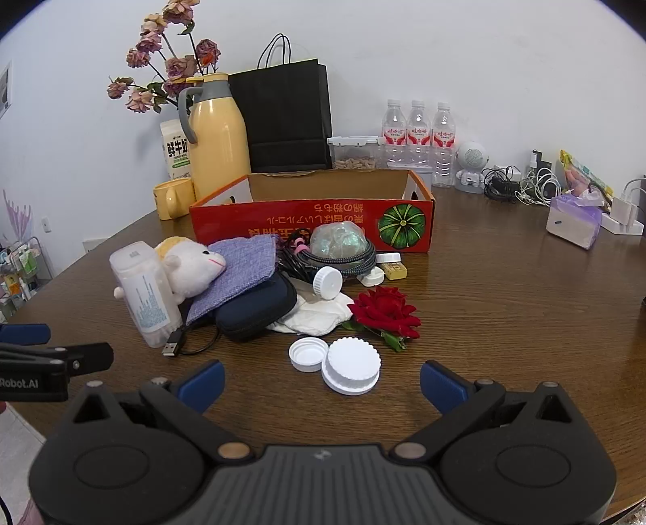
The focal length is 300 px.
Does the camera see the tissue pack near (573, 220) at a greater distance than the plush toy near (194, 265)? Yes.
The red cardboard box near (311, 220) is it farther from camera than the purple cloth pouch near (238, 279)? Yes.
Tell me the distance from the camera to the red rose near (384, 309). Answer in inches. 8.9 in.
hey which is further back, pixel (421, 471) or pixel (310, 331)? Pixel (310, 331).
